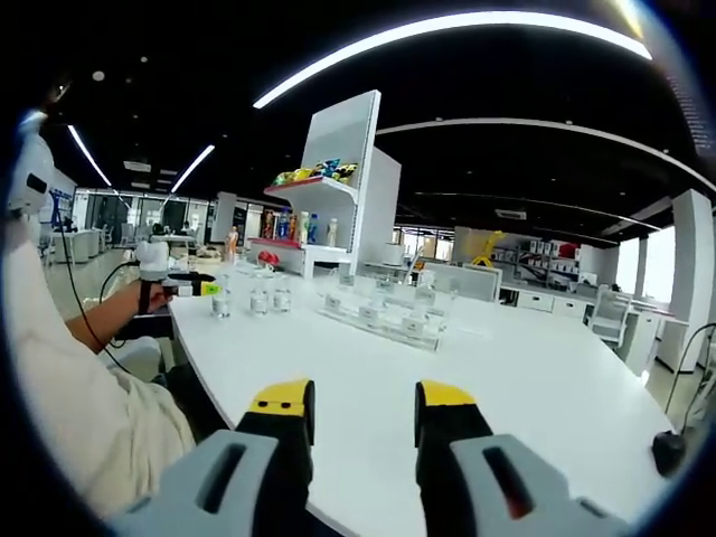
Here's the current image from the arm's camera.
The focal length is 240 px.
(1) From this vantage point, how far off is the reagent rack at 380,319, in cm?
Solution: Approximately 52.2 centimetres
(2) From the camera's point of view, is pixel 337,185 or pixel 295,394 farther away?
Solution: Pixel 337,185
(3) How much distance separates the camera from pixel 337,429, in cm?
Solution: Approximately 20.5 centimetres
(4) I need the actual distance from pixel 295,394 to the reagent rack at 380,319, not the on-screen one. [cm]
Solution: Approximately 44.0 centimetres
